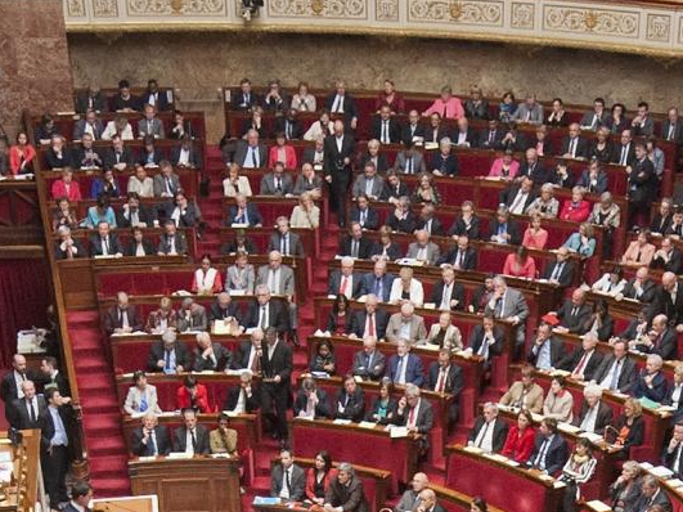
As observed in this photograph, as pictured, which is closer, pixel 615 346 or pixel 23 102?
pixel 615 346

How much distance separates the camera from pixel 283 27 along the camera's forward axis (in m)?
17.3

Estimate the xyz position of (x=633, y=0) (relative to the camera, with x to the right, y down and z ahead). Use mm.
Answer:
(3545, -3099, 16285)

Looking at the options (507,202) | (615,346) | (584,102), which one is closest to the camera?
(615,346)

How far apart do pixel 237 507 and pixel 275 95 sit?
5.85 m

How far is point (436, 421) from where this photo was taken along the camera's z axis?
41.1 feet

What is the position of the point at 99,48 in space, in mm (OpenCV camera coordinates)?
(-3187, -2733, 17500)

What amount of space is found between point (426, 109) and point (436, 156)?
1.70m

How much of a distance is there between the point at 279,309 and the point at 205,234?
2.08 m

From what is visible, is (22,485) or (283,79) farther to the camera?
(283,79)

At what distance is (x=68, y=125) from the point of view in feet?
54.4

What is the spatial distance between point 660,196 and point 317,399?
5.10 meters

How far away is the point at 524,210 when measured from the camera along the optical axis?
1456cm

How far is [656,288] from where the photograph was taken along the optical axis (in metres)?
13.0

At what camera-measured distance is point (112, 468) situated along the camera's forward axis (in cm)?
1314

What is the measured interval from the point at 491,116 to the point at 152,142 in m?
4.16

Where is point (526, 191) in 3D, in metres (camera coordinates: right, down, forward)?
(2.00, -0.71, 14.60)

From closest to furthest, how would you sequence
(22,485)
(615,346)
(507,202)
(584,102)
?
(22,485), (615,346), (507,202), (584,102)

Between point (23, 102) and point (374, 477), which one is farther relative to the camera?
point (23, 102)

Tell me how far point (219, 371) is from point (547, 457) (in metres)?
3.27

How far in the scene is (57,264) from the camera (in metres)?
14.3

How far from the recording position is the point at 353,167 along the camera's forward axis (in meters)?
15.8

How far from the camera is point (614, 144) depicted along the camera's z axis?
15240 mm
